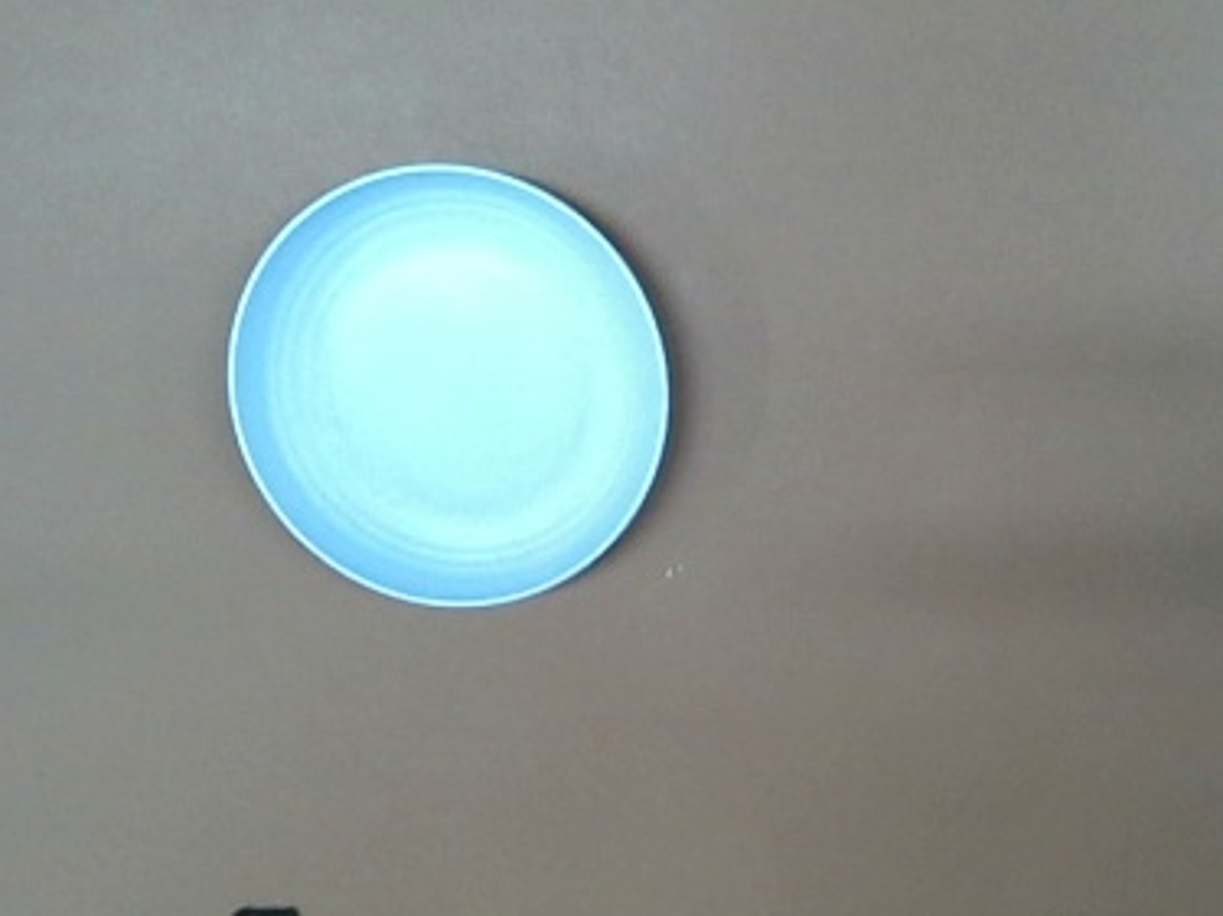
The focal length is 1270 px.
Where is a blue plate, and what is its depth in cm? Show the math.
Position in the image: (445, 379)
Edges: (229, 386), (666, 386)
Apparent span = 666 - 229 = 437 px
Physical span ≈ 19.5 cm
Distance from the camera = focal length × physical span / apparent span = 1270 × 19.5 / 437 = 56.7 cm
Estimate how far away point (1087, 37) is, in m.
0.541
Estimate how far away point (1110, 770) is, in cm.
61.9
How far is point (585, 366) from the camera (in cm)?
57.5
